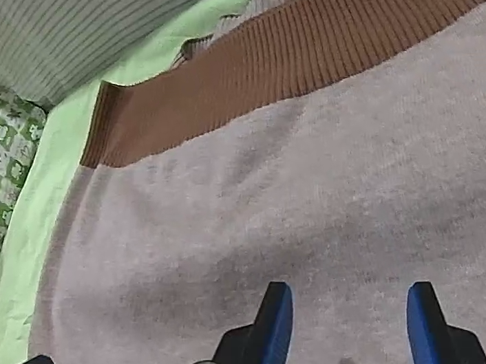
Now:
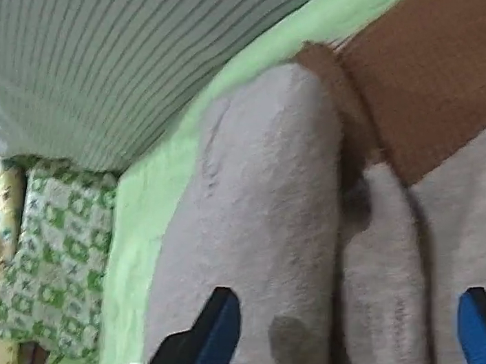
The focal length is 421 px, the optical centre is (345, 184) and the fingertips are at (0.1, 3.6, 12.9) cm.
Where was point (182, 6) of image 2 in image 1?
out of view
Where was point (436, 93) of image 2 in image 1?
[411, 3]
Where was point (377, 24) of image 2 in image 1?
out of view
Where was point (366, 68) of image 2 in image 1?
out of view
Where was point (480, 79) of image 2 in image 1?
out of view
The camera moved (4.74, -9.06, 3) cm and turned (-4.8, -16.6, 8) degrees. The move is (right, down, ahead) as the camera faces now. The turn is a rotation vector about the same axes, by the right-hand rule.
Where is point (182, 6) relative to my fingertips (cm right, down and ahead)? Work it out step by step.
Same point in image 1: out of view, so can't triangulate
Depth ≈ 25.0 cm
Right of the camera ≈ -11.0 cm
Down from the camera ≈ -12.0 cm
Offset = (right, down, depth) − fingertips = (-11.0, -12.0, 25.0) − (0.1, 3.6, 12.9) = (-11.1, -15.6, 12.1) cm
Would closing now pinch that exact spot? no
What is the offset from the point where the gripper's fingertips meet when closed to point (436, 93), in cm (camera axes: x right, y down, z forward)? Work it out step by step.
Same point in image 1: (411, 3)
Lens distortion: too large to triangulate
Depth ≈ 16.2 cm
Right of the camera ≈ 3.6 cm
Down from the camera ≈ -3.7 cm
Offset = (right, down, depth) − fingertips = (3.6, -3.7, 16.2) − (0.1, 3.6, 12.9) = (3.5, -7.3, 3.3) cm
Would closing now pinch that exact spot? no
